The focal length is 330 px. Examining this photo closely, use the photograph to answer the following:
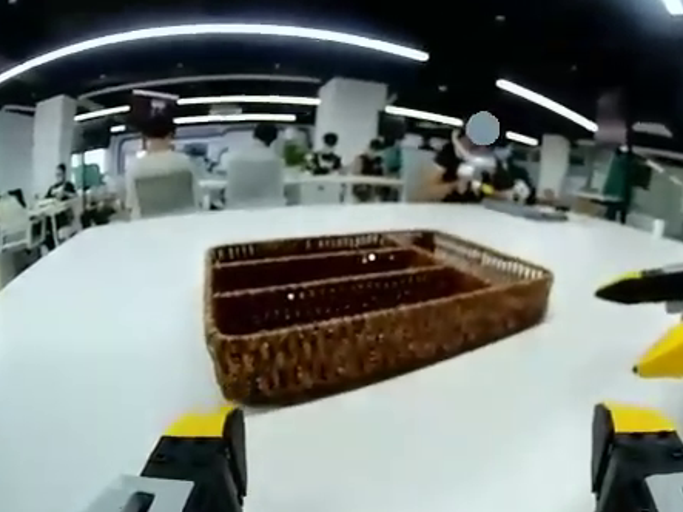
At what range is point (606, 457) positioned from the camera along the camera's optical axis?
0.053 meters

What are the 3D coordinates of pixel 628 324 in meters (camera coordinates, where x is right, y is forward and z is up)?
(0.341, 0.276, -0.081)

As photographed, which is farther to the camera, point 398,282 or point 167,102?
point 167,102

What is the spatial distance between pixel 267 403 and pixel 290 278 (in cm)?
17.6

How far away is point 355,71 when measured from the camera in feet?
12.863

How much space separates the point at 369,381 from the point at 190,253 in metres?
0.442

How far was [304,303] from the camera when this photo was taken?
285 mm

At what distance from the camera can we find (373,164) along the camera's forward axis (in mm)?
3075

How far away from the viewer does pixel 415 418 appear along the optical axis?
18.4cm

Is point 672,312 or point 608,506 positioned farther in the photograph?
point 672,312

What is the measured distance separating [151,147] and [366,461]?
2.157 metres

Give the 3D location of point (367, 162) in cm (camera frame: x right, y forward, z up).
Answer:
(23.4, 307.7, 90.1)

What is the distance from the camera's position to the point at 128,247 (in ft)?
1.932

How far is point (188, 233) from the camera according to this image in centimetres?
70.0

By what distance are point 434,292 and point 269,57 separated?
4.491 metres

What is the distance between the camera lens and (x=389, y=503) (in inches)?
4.89

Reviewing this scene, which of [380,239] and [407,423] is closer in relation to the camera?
[407,423]
